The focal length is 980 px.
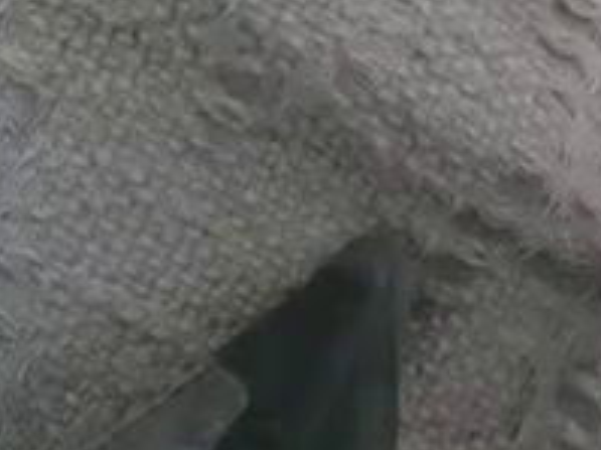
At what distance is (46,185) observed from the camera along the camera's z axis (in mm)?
107

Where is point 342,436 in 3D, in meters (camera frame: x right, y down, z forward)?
(0.003, 0.015, 0.075)

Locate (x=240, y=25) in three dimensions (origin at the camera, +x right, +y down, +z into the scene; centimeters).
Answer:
(-0.7, -2.2, 10.9)

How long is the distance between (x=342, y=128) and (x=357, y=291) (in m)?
0.028

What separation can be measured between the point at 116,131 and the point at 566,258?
0.054m

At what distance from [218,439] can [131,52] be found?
0.182 feet

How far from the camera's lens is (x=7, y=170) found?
106mm

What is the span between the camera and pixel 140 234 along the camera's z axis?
0.109m

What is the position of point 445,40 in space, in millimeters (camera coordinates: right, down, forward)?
(17, -22, 113)

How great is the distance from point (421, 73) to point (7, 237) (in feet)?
0.159

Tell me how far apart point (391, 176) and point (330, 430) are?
0.157 feet

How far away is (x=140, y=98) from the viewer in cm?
10.9

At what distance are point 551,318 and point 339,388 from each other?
51mm

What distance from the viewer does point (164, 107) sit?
110mm

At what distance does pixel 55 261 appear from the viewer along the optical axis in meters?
0.107

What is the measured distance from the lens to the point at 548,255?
11.6 cm

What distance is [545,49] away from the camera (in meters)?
0.116

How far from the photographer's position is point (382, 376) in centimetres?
9.0
